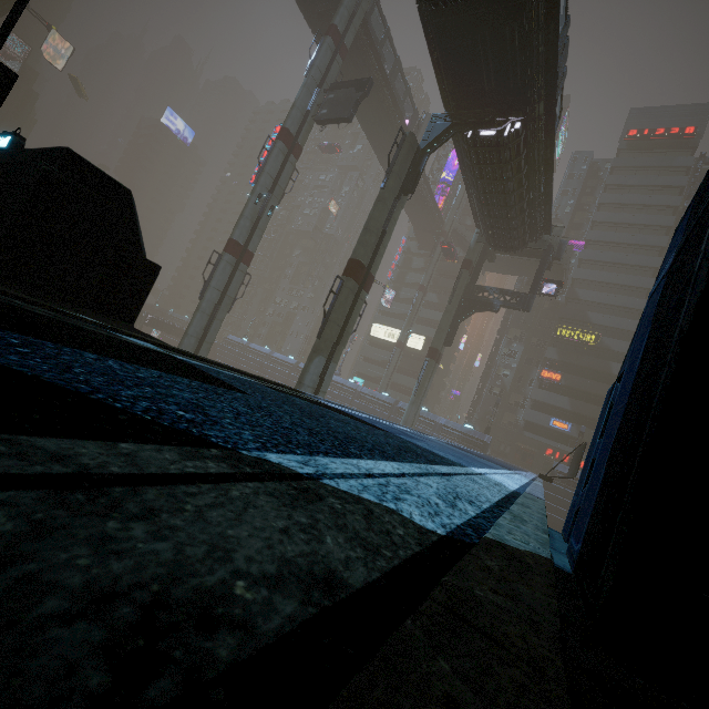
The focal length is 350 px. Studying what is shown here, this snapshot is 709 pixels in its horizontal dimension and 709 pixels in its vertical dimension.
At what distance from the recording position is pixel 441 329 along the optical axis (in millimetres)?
32344

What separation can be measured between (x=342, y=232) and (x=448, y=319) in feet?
170

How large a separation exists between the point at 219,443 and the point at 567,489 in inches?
1675

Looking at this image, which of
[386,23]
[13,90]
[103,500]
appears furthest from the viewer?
[13,90]

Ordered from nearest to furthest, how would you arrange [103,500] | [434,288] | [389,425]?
[103,500], [389,425], [434,288]

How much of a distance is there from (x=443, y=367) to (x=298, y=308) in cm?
3315

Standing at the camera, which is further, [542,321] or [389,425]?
[542,321]

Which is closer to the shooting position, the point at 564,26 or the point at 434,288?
the point at 564,26

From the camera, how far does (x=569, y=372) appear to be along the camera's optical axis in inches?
1837

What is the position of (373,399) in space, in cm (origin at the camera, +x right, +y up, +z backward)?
(261, -605, -4778)

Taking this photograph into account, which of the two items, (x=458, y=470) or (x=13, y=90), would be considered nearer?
(x=458, y=470)

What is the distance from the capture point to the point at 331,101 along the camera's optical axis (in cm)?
2602

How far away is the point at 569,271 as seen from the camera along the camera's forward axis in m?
52.8

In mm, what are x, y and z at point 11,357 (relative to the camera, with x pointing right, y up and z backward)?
(-1321, -11, -1366)

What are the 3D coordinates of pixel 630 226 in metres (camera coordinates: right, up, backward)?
(37.69, 17.45, -48.34)

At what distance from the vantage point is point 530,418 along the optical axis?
46938mm

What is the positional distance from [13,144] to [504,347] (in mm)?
54151

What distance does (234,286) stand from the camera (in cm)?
2538

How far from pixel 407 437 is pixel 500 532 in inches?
216

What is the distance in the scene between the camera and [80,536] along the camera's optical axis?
555mm

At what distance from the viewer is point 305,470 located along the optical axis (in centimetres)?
149

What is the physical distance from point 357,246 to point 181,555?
64.2 feet

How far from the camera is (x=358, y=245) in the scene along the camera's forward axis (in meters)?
19.2
